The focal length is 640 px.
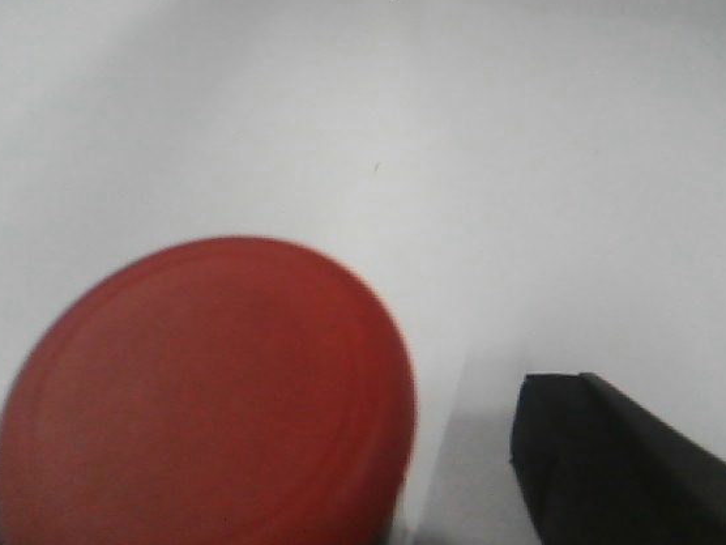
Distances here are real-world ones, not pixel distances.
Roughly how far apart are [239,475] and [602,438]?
0.05 m

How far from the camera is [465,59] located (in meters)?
0.21

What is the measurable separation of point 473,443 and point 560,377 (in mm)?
30

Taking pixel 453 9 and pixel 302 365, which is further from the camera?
pixel 453 9

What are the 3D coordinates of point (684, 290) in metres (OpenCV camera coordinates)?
(0.078, 0.004, 0.158)

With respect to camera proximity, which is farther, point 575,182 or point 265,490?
point 575,182

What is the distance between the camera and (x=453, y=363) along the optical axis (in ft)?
0.48

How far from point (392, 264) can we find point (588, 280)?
1.89 inches

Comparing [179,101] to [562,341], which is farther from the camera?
[179,101]

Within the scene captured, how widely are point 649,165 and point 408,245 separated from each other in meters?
0.07

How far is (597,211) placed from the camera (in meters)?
0.17

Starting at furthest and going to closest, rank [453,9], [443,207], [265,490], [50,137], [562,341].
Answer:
[453,9], [50,137], [443,207], [562,341], [265,490]

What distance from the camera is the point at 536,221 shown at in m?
0.17

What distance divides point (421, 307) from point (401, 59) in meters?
0.10

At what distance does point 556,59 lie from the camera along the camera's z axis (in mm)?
204

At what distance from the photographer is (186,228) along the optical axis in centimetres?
17.0

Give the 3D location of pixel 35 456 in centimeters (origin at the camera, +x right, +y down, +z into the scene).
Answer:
(-3.4, 1.9, 6.8)

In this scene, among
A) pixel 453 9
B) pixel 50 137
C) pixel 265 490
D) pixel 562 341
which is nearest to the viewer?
pixel 265 490

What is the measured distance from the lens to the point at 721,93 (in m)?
0.20

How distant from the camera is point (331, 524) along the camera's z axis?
0.06 m

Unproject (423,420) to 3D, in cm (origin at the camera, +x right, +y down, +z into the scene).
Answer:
(1.3, 3.1, 13.8)

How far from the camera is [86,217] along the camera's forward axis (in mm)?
174

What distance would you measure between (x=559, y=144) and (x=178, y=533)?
15.8 centimetres
